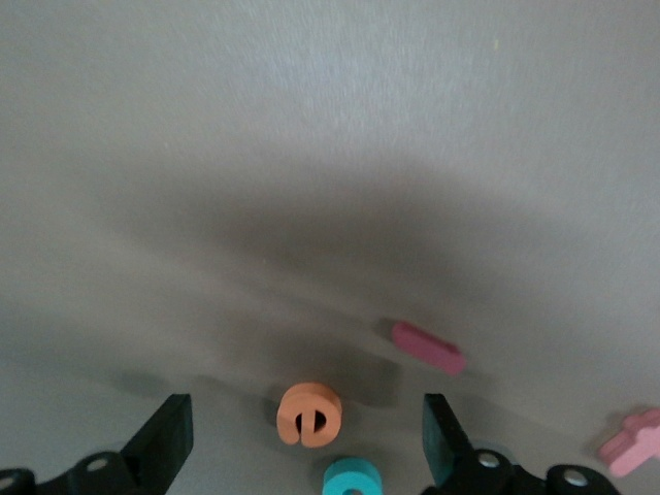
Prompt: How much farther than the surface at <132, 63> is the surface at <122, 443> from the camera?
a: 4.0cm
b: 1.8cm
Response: a

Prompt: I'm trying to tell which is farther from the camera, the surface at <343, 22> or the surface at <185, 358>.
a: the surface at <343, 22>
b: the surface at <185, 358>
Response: b

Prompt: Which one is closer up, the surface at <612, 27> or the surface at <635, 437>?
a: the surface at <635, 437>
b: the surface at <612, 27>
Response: b

